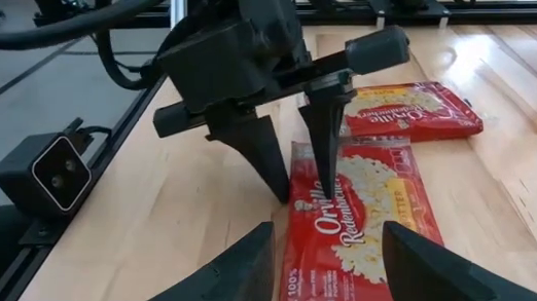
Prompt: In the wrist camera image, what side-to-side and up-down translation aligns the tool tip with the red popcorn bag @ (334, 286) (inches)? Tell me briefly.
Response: Shift it 0.3 in right and 2.8 in down.

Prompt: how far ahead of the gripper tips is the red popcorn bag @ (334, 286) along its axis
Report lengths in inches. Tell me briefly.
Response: 2.4 in ahead.

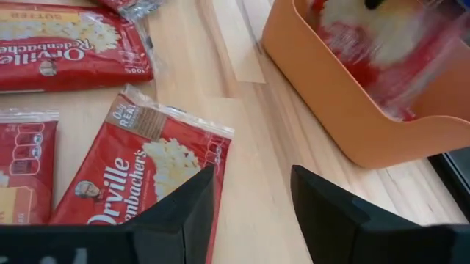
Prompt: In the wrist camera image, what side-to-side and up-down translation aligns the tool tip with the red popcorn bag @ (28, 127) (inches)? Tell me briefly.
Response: Shift it 5.9 in left and 0.1 in up.

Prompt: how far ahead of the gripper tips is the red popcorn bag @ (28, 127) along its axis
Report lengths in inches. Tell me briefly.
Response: 2.2 in ahead.

